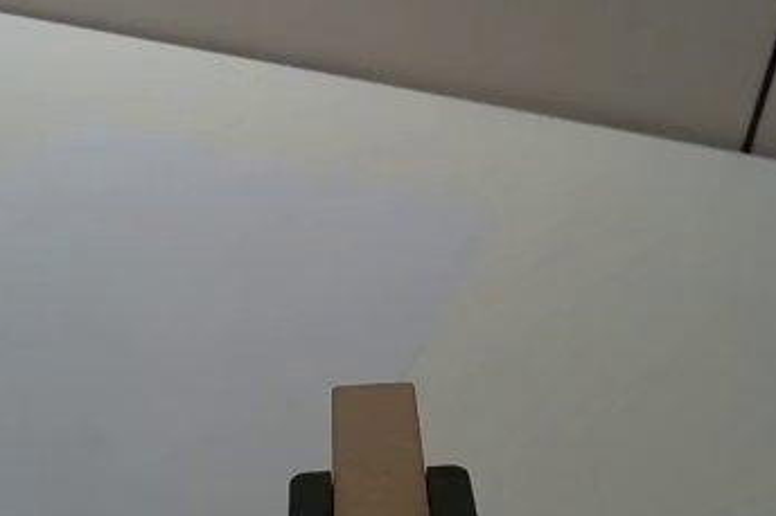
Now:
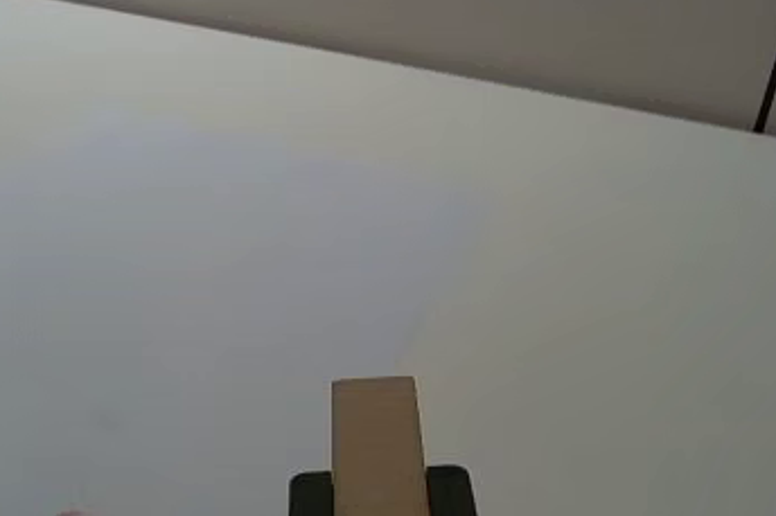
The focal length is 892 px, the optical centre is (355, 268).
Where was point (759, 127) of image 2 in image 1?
[748, 146]
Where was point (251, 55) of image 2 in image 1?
[243, 77]
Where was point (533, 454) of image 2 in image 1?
[537, 467]
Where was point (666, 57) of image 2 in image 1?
[659, 78]
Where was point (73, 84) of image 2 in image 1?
[63, 103]
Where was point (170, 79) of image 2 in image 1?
[161, 100]
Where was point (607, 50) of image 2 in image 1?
[600, 71]
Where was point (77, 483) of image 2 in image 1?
[64, 497]
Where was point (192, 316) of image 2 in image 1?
[184, 329]
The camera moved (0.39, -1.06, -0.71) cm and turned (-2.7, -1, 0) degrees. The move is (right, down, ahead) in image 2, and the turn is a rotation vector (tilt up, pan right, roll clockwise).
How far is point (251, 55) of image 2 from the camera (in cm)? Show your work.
Same point in image 1: (243, 77)
Lens distortion: small
With the camera's turn undone = (243, 77) rotated by (2.7, 1, 0) degrees = (258, 33)
Disparity in y = 33 - 55 = -22 px
Pixels from centre = 33 - 268 = -235 px
Depth = (focal length × move down - pixels from centre × move ahead) / disparity = (892 × (-1.06) - (-235) × (-0.71)) / (-22) = (-945.52 - 166.85) / (-22) = -1112.37 / (-22) = 50.6 cm
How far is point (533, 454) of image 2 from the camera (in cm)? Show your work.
Same point in image 1: (537, 467)
Lens distortion: small
With the camera's turn undone = (537, 467) rotated by (2.7, 1, 0) degrees = (551, 424)
Disparity in y = 424 - 454 = -30 px
Pixels from centre = 424 - 268 = 156 px
Depth = (focal length × move down - pixels from centre × move ahead) / disparity = (892 × (-1.06) - 156 × (-0.71)) / (-30) = (-945.52 - (-110.76)) / (-30) = -834.76 / (-30) = 27.8 cm
